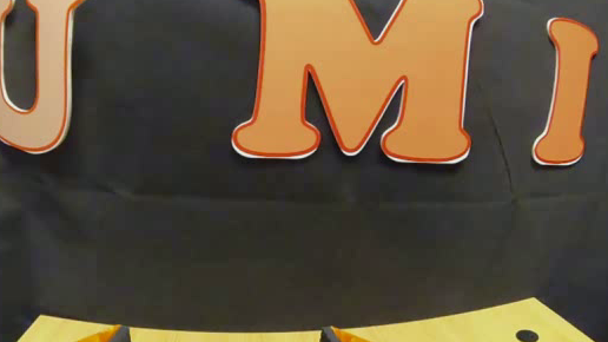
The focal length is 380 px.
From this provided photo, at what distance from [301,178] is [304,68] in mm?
182

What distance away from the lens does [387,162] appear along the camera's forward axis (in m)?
0.563

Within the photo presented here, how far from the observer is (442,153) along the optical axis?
0.571 metres

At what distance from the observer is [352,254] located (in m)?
0.616

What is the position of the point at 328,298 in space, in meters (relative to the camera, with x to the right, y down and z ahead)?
(0.052, 0.265, 0.660)

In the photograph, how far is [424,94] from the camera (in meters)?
0.527

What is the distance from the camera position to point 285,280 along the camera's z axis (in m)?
0.631

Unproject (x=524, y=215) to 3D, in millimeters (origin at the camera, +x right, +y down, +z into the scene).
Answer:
(461, 98, 679)

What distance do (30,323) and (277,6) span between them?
84.6 centimetres

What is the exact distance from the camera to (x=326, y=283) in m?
0.643

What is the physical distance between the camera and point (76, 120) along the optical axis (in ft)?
1.517

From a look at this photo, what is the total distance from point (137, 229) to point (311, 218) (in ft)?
0.901

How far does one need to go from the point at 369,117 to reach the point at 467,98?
0.579 ft

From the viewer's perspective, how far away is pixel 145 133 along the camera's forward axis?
0.488 m
